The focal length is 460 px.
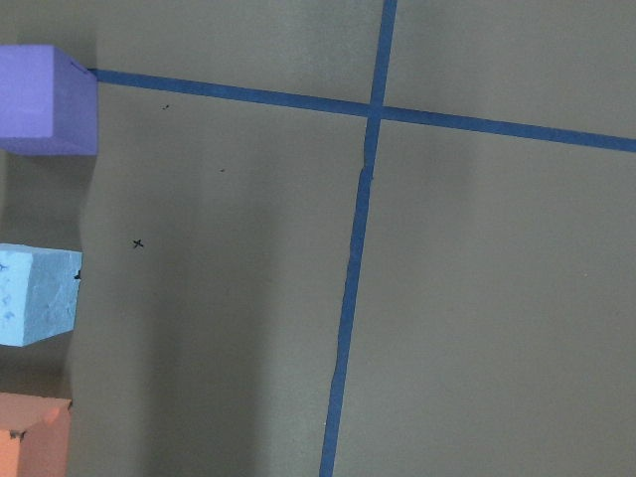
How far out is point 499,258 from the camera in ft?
1.153

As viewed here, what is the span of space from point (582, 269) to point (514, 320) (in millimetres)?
66

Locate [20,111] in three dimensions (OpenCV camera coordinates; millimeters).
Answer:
(-190, -80, 291)

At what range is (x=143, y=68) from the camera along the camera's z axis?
0.351 m

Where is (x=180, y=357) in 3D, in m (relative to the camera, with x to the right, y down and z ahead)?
(-0.106, 0.092, 0.350)

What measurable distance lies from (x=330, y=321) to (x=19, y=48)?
278mm

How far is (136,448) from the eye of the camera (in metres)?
0.349

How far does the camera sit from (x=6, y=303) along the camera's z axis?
11.38 inches

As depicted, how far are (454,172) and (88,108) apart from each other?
277 millimetres

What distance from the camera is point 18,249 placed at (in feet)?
1.001

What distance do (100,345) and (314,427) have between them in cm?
17.4

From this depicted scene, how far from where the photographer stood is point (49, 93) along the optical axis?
291mm

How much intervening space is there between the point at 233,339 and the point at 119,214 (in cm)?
12.9

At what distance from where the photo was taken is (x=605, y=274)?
0.352 m

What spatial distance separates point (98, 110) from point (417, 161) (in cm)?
24.7

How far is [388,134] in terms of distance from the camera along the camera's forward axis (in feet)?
1.153

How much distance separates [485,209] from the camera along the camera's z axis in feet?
1.154

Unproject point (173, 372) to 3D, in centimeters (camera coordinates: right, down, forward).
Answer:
(-11.1, 10.3, 35.0)
